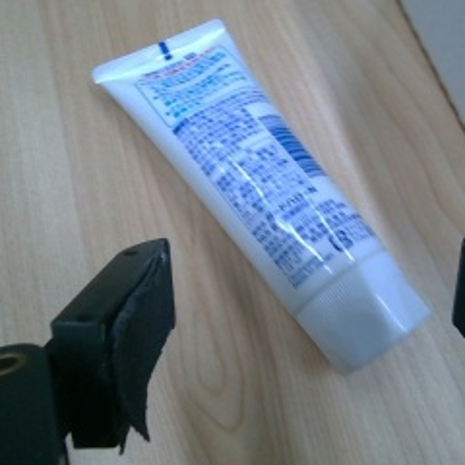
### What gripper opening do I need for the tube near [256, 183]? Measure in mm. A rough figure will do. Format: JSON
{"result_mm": 39}

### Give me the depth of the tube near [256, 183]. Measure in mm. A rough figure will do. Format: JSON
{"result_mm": 141}

